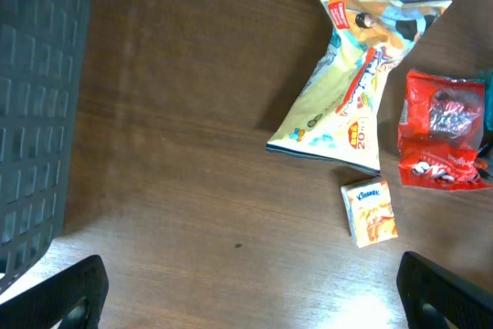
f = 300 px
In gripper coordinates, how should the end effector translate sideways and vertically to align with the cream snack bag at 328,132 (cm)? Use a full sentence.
The sideways and vertical offset from the gripper's axis to the cream snack bag at 328,132 is 7.8 cm to the right and 3.5 cm down.
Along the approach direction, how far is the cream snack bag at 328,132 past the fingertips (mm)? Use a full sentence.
Projected onto the approach axis, the distance from the fingertips to the cream snack bag at 328,132 comes to 228 mm.
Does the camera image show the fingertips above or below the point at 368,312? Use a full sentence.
In the camera image, the fingertips are above the point at 368,312.
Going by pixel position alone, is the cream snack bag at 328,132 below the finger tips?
No.
